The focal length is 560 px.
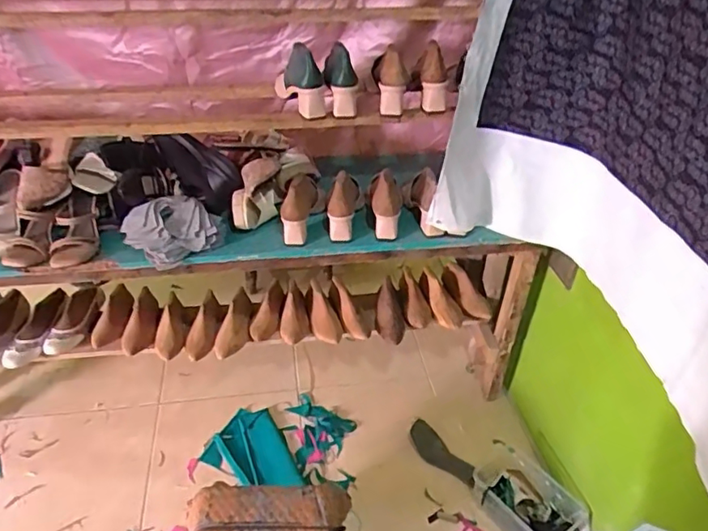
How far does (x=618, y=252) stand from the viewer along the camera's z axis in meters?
1.123

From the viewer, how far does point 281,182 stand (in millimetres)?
1302

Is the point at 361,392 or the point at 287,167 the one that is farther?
the point at 361,392

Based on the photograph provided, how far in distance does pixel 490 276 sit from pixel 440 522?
0.671 meters

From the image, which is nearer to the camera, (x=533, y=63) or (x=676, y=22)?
(x=676, y=22)

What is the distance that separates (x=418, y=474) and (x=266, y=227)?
0.751 m

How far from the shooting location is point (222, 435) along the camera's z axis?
156.3cm

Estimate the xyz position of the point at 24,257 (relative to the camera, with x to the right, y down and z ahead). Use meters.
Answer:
(-0.686, -0.018, 1.170)

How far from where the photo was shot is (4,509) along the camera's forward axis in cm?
137.3

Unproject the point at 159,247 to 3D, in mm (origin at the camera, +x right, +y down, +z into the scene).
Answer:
(-401, -38, 1160)

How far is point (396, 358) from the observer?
1.788m

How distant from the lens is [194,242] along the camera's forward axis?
1175 millimetres

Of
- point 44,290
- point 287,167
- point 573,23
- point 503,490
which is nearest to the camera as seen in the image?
point 573,23

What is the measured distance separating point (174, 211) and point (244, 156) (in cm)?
23.3

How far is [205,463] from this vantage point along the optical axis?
4.917ft

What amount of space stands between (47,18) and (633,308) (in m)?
1.246

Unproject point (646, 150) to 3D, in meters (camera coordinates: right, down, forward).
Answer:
(0.527, -0.208, 1.013)

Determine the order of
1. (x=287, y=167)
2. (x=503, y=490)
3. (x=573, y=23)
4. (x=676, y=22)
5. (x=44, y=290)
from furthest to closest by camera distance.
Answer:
(x=44, y=290) > (x=503, y=490) > (x=287, y=167) > (x=573, y=23) > (x=676, y=22)

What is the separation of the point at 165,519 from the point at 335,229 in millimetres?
820

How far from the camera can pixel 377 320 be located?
160.7 centimetres

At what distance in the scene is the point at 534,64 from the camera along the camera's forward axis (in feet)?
3.760

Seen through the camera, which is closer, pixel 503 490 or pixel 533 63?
pixel 533 63

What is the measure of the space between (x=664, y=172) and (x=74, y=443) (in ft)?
5.171
